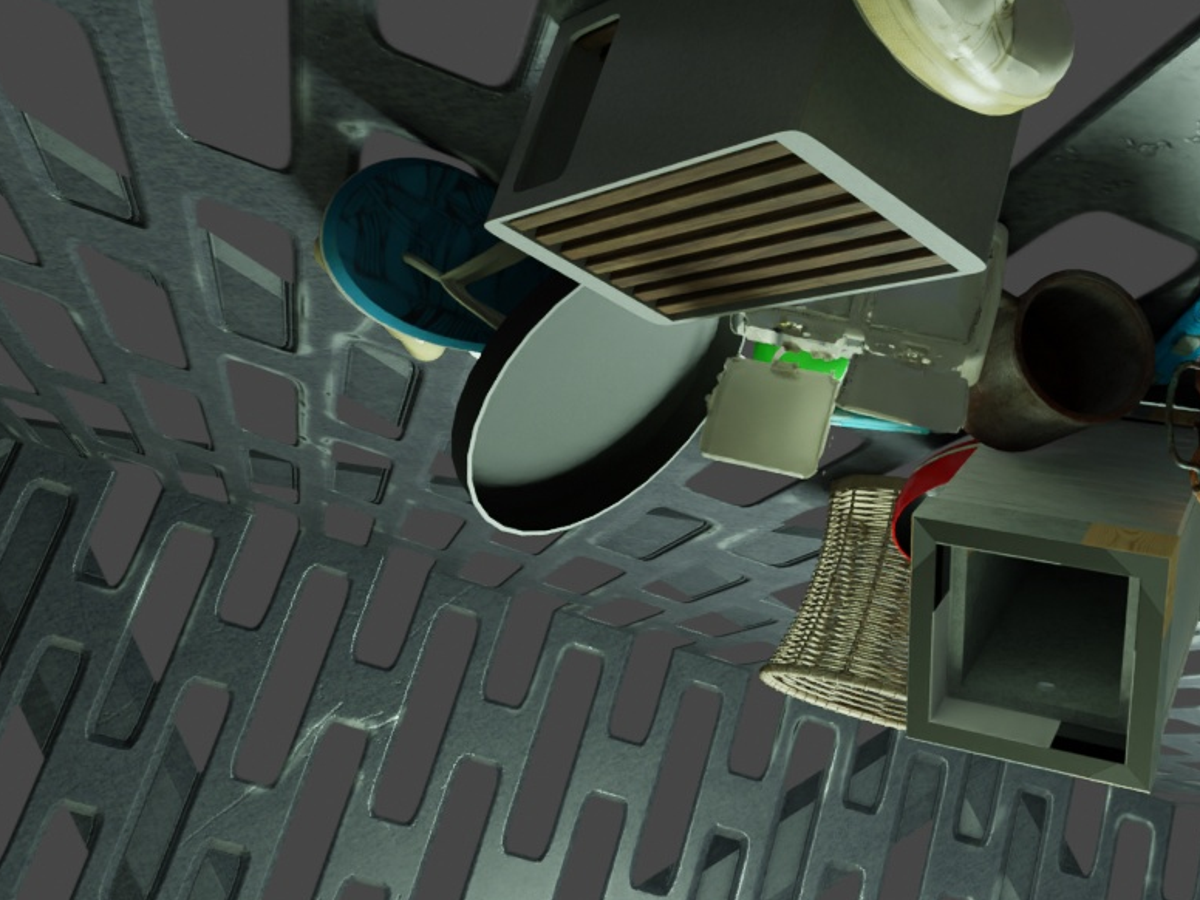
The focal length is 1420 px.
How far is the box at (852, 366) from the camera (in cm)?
75.2
